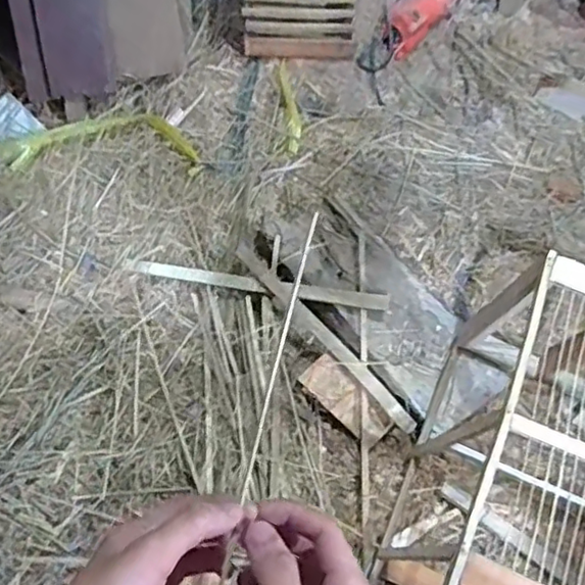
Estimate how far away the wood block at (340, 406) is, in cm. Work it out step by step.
Endpoints: (308, 366), (381, 439)
Physical size ≈ 12.5 cm
Apparent size = √((381 - 308)² + (439 - 366)²) = 103 px
Focal length ≈ 630 px
Depth = focal length · physical size / apparent size = 630 · 12.5 / 103 = 76.5 cm
